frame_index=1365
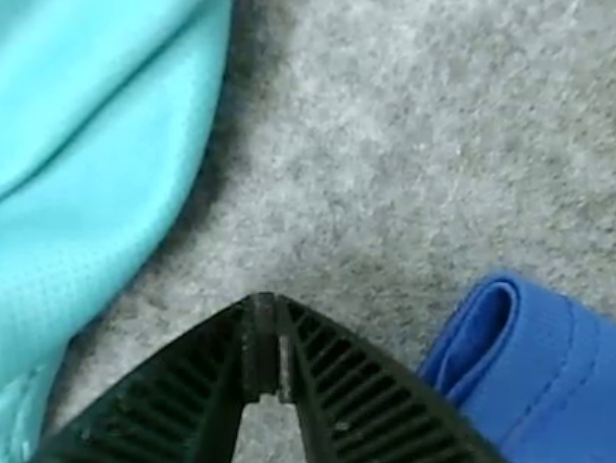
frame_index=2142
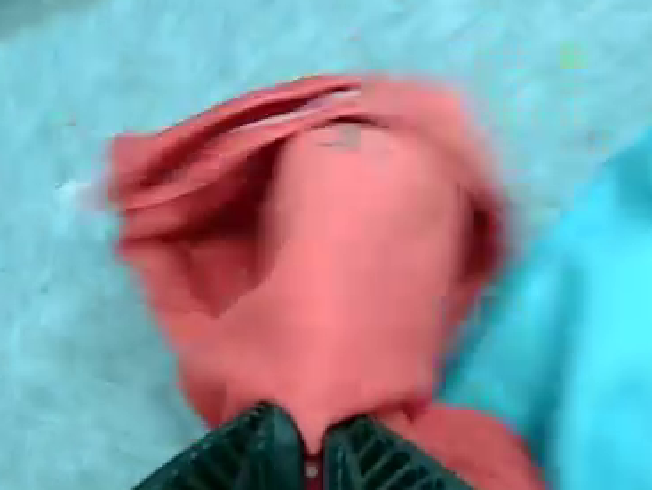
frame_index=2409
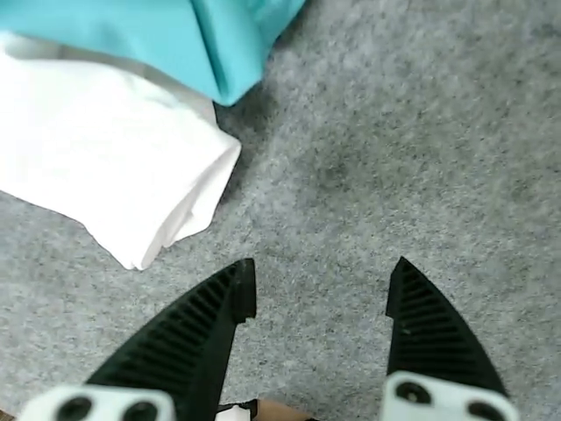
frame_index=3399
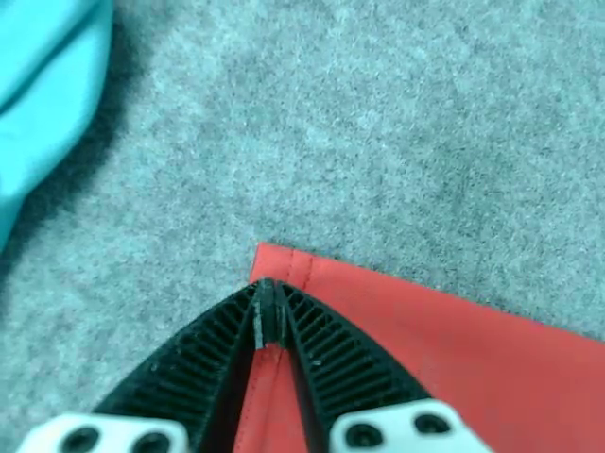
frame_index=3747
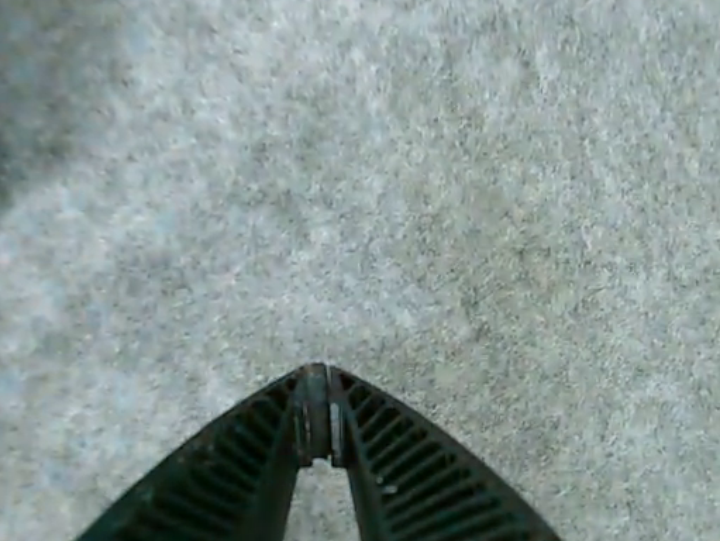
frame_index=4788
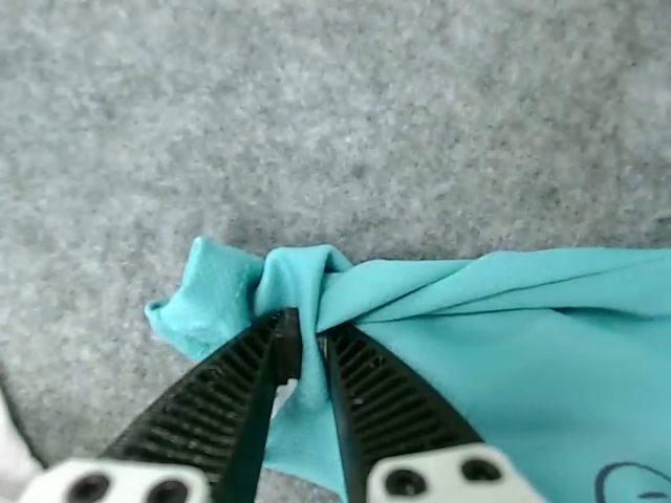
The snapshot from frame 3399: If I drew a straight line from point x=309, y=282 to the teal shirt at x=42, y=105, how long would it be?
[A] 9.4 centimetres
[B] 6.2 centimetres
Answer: A
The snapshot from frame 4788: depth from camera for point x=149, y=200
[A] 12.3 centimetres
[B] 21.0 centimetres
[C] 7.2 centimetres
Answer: A
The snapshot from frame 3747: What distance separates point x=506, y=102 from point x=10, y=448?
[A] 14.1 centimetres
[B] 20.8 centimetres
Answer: A
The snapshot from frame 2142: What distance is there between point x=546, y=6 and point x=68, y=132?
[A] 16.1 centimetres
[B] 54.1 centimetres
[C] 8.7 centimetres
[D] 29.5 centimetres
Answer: A
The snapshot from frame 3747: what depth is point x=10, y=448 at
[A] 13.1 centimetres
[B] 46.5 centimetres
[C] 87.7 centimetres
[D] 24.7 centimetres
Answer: A
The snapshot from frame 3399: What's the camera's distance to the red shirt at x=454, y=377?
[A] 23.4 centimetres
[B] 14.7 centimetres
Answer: B
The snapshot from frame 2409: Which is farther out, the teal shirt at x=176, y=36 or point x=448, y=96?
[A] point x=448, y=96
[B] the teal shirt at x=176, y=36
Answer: A
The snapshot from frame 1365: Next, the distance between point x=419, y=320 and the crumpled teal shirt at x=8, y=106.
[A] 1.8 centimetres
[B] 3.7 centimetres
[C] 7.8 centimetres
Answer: C
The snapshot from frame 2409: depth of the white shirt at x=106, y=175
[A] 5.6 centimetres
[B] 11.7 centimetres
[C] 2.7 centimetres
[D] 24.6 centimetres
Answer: B
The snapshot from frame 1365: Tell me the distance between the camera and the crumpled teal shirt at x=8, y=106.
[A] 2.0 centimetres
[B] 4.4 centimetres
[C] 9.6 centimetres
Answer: C
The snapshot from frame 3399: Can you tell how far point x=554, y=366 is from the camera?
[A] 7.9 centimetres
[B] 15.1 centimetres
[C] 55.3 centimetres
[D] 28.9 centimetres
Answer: B
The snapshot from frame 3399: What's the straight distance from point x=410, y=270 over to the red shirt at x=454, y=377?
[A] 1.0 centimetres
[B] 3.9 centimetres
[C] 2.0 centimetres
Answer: B
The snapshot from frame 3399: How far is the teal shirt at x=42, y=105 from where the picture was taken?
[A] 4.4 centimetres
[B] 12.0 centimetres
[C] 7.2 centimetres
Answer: B
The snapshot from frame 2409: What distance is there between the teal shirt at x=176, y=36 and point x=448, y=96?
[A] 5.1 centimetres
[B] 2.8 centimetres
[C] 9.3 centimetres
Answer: C
